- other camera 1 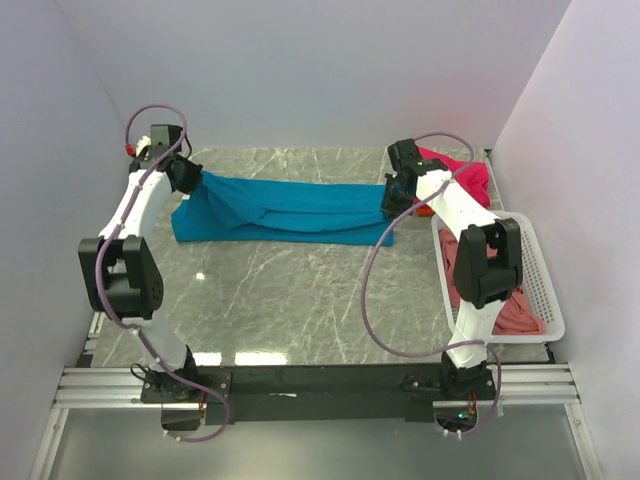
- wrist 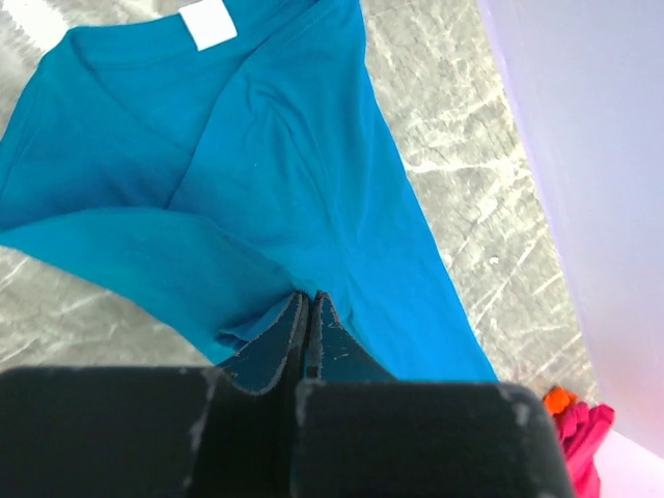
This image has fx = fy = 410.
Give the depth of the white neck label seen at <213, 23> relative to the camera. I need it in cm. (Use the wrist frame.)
Its depth is about 24.4 centimeters.
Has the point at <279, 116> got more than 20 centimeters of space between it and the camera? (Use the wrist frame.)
Yes
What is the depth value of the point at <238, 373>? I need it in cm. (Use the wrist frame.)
Roughly 7.6 centimeters from the viewpoint.
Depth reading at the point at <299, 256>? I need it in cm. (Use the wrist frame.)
It's roughly 32.3 centimeters from the lens.
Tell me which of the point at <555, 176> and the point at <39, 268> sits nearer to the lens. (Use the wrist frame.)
Closer: the point at <39, 268>
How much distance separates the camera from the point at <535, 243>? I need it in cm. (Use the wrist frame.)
48.8 centimeters or so.
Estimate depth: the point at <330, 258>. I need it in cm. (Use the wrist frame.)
That's 33.8 centimeters.
